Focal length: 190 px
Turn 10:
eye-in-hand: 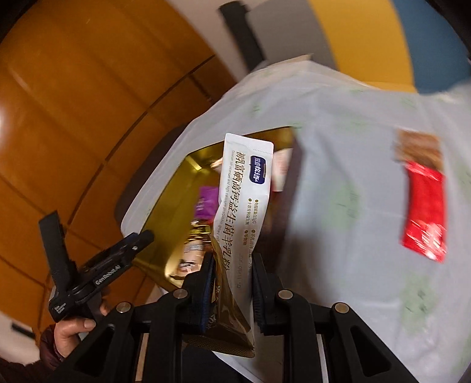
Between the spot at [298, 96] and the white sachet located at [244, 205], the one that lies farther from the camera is the spot at [298, 96].
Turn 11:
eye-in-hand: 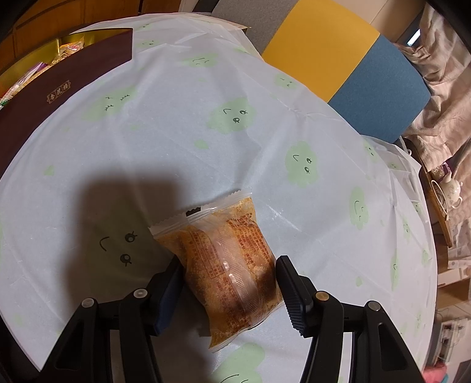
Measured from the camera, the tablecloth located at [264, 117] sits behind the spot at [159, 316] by fifteen centimetres.
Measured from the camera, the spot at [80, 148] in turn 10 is sixty-nine centimetres away.
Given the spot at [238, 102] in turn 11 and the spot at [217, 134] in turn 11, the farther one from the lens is the spot at [238, 102] in turn 11.
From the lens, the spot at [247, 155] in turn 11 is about seventeen centimetres away.
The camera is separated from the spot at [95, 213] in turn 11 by ten centimetres.
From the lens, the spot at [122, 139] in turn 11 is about fourteen centimetres away.
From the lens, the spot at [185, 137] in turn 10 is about sixty-nine centimetres away.
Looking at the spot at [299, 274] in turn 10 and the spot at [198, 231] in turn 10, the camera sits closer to the spot at [299, 274] in turn 10.
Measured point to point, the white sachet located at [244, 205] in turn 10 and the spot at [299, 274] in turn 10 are twelve centimetres apart.
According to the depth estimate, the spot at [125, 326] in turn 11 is five centimetres from the camera.
